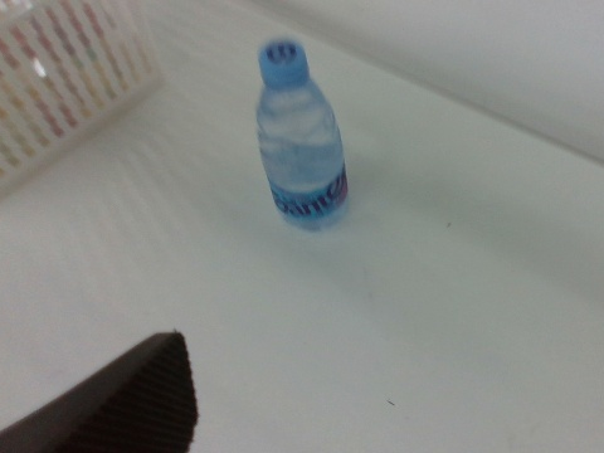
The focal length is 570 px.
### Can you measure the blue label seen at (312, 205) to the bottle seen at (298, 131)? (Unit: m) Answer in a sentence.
The real-world distance between the blue label seen at (312, 205) and the bottle seen at (298, 131) is approximately 0.080 m.

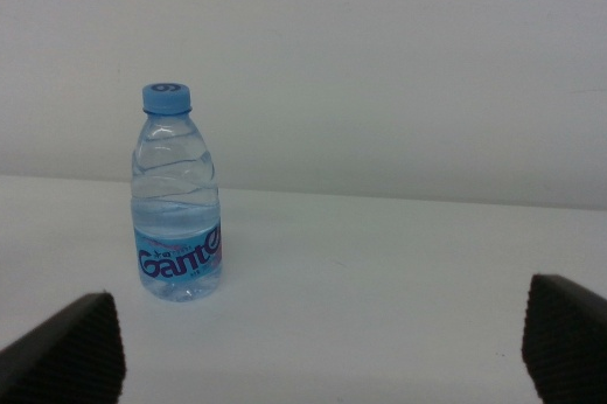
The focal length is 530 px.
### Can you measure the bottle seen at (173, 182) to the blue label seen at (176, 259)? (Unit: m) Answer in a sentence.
The real-world distance between the bottle seen at (173, 182) and the blue label seen at (176, 259) is approximately 0.062 m.

